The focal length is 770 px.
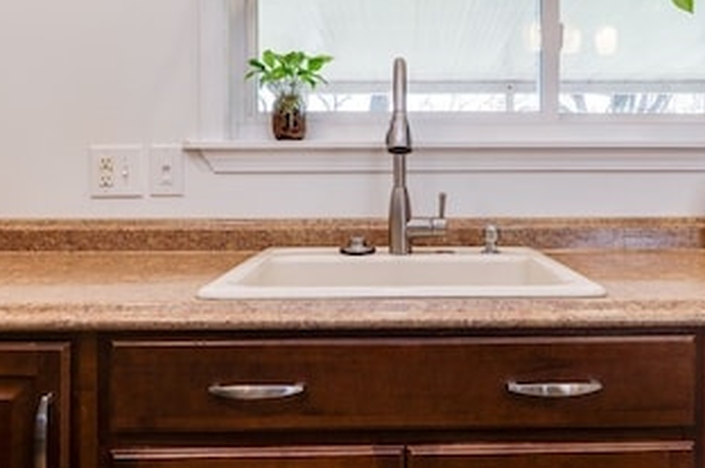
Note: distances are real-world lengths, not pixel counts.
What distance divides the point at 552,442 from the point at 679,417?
0.20m

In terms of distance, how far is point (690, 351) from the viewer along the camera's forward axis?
115 centimetres

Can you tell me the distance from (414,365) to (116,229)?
0.90 m

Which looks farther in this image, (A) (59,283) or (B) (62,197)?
(B) (62,197)

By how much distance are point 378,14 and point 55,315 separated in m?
1.05

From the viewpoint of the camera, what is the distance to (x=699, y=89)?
1830mm

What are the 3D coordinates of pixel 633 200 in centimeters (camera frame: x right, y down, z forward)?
(66, -8, 177)

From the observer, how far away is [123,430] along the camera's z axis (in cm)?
119

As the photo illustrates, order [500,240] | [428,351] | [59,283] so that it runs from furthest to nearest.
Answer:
[500,240], [59,283], [428,351]

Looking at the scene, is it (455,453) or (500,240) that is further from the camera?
(500,240)

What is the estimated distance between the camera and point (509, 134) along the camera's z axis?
5.99 ft

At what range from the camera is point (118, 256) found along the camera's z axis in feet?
5.71

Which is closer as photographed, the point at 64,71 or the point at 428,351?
the point at 428,351

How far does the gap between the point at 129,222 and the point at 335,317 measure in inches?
32.4

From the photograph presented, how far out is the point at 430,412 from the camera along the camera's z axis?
116cm

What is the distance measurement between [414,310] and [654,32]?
44.1 inches

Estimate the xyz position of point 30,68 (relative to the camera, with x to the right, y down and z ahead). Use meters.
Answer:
(-0.73, -0.38, 1.79)

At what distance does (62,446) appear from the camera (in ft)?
3.90

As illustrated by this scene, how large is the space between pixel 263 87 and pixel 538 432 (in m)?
1.07

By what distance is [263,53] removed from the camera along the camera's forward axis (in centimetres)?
179

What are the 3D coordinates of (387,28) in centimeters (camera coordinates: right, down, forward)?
(9, -51, 184)

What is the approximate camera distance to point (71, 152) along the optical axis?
181 cm

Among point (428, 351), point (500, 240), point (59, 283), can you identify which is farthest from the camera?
point (500, 240)
